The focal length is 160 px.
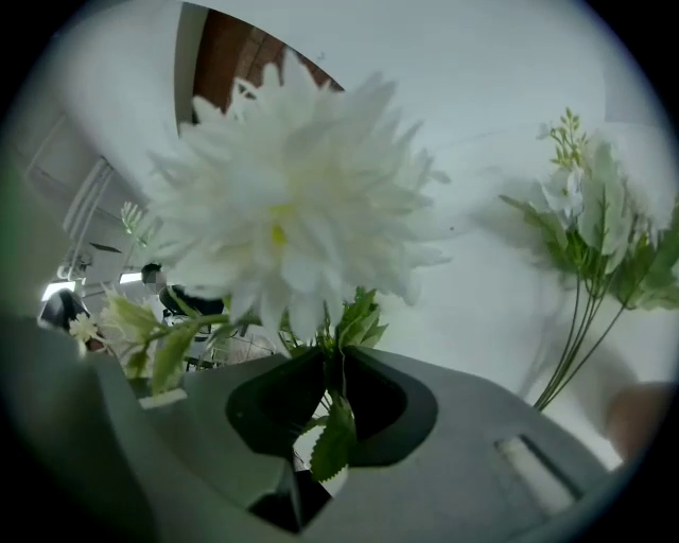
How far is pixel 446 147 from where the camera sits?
0.707 ft

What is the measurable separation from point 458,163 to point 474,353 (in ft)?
0.946

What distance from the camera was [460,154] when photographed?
0.668ft

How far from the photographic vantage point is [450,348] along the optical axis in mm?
154

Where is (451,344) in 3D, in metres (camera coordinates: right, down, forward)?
(0.132, 0.087, 0.154)

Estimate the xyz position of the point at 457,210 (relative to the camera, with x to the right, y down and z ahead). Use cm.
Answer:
(17.1, -8.4, 19.0)

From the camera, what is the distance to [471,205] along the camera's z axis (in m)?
0.177

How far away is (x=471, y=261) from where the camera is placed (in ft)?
0.516

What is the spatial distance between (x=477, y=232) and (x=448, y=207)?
2.45 inches

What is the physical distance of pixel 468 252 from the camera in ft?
0.534

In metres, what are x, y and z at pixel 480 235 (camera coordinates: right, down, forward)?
(0.176, -0.042, 0.159)

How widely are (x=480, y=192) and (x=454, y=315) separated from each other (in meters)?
0.177

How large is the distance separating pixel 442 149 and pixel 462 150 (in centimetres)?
3.5

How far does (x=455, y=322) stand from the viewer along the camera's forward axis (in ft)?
0.513

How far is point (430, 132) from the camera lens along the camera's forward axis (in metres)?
0.203

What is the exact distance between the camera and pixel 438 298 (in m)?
0.176
